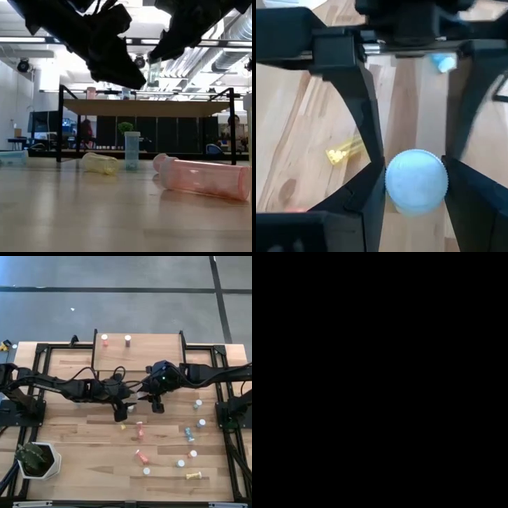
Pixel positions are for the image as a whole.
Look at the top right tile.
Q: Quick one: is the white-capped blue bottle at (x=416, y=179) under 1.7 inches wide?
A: Yes
